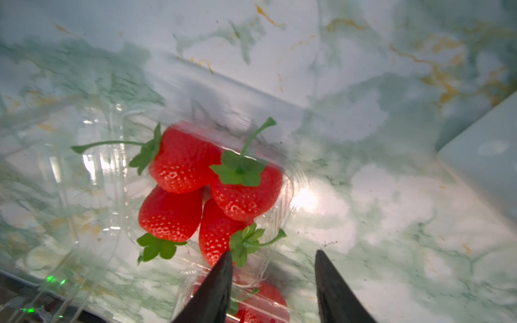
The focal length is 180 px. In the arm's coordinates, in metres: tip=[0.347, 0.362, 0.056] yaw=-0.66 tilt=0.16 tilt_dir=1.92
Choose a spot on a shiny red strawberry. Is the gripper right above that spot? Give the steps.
Shiny red strawberry: pixel (169, 216)
Where the gripper would land: (276, 210)
Error right in the image ≈ -0.064 m
Error up in the image ≈ 0.010 m, ignoring height (the point only appears below the landing spot because of the viewpoint)
Image right, in the arm's axes = (cos(yaw), sin(yaw)) = (cos(-0.66), sin(-0.66)) = (0.790, -0.613)
Image up, in the arm's axes = (-sin(yaw), cos(yaw)) = (0.613, 0.790)
Move = error right × image right + error up × image up = -0.064 × (0.790, -0.613) + 0.010 × (0.613, 0.790) = (-0.044, 0.047) m
New position = tip + move = (0.347, 0.362) + (-0.044, 0.047) = (0.303, 0.409) m
Distance to move = √((-0.044)² + 0.047²) = 0.064 m
Lined up (within 0.02 m)? 0.064 ≥ 0.02, so no
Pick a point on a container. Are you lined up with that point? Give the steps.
Container: pixel (270, 311)
Where the gripper would land: (276, 210)
Error right in the image ≈ -0.002 m
Error up in the image ≈ -0.075 m
Image right, in the arm's axes = (cos(yaw), sin(yaw)) = (cos(-0.66), sin(-0.66)) = (0.790, -0.613)
Image up, in the arm's axes = (-sin(yaw), cos(yaw)) = (0.613, 0.790)
Move = error right × image right + error up × image up = -0.002 × (0.790, -0.613) + (-0.075) × (0.613, 0.790) = (-0.048, -0.058) m
New position = tip + move = (0.347, 0.362) + (-0.048, -0.058) = (0.299, 0.304) m
Distance to move = √((-0.048)² + (-0.058)²) = 0.075 m
Lined up (within 0.02 m)? 0.075 ≥ 0.02, so no
